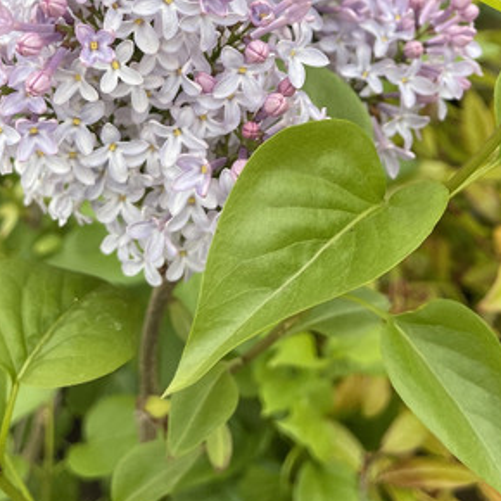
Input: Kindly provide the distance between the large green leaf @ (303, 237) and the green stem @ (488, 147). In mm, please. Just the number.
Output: 60
